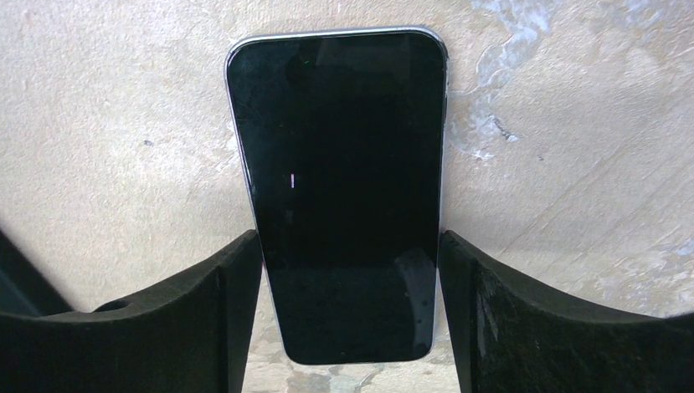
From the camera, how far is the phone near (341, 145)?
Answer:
~12.8 cm
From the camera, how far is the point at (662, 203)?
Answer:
~13.6 cm
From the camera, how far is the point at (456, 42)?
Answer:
~11.5 cm
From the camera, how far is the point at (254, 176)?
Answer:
~13.5 cm
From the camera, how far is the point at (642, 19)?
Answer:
~10.8 cm
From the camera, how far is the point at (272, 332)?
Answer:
~18.5 cm
